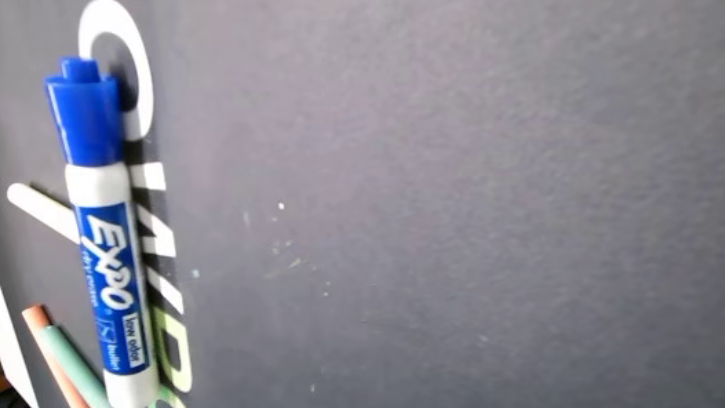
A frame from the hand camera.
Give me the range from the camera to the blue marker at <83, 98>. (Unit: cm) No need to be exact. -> 13 cm.
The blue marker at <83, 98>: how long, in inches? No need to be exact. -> 5 in.
